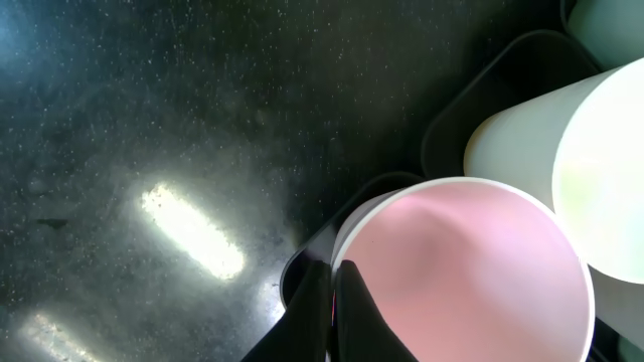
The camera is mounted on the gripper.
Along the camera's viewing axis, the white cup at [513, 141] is 13 cm out.
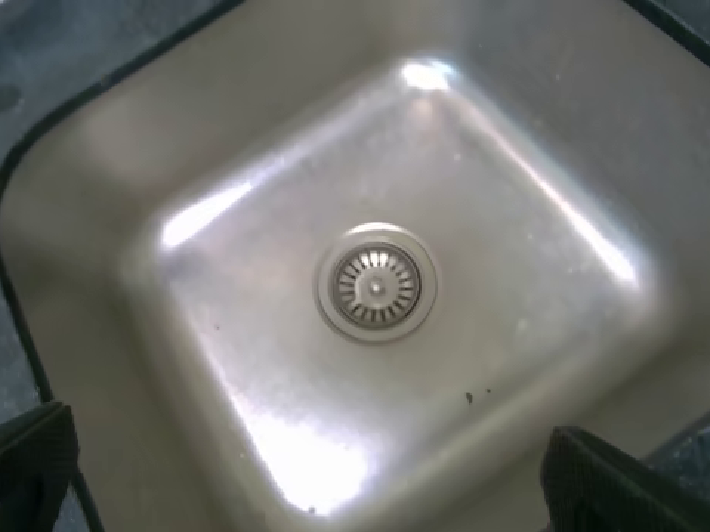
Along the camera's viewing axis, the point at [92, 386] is 31 cm out.
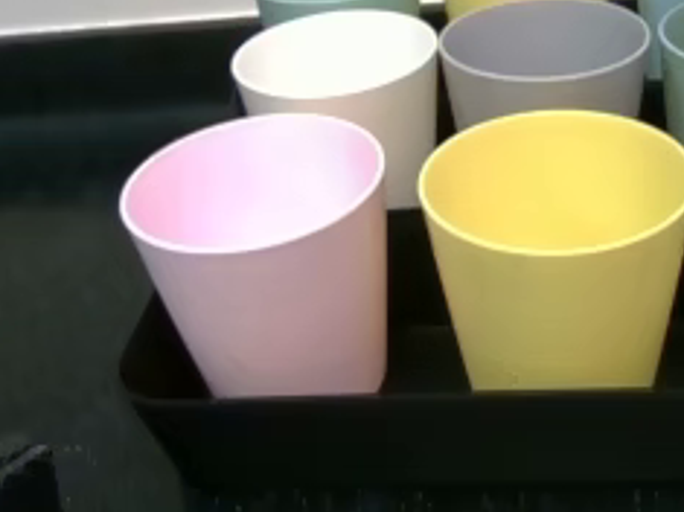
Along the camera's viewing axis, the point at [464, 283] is 27 cm out.
